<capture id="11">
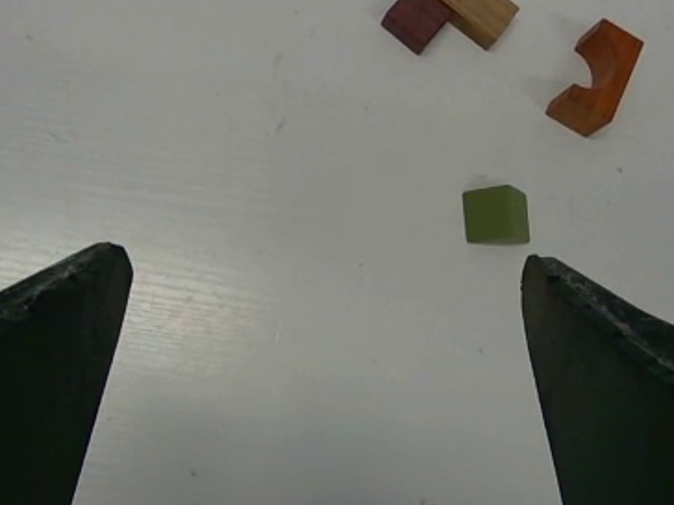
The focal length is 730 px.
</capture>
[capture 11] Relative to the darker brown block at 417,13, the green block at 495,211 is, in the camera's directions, 1.6 inches right, 4.4 inches down and 0.7 inches back.
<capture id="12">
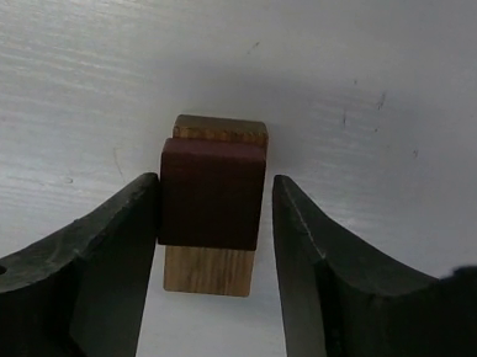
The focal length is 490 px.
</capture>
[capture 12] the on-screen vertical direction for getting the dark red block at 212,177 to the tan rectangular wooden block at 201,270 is down
